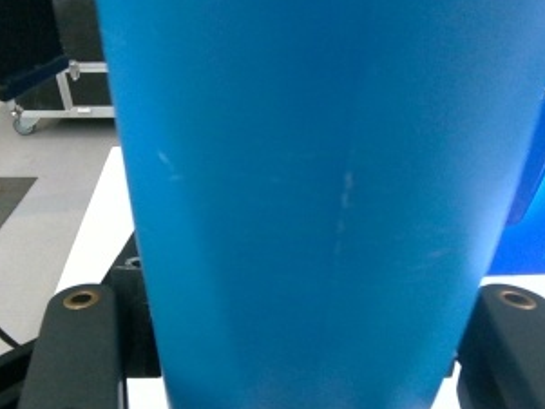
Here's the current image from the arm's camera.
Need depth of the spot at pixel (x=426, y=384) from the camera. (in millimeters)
About 70 millimeters.
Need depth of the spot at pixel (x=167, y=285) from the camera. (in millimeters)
About 58 millimeters.
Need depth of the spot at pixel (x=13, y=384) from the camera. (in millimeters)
About 66 millimeters.
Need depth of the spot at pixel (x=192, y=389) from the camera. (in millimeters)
About 68 millimeters.
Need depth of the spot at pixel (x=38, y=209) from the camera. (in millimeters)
About 1426 millimeters.
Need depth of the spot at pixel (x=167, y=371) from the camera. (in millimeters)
About 70 millimeters.
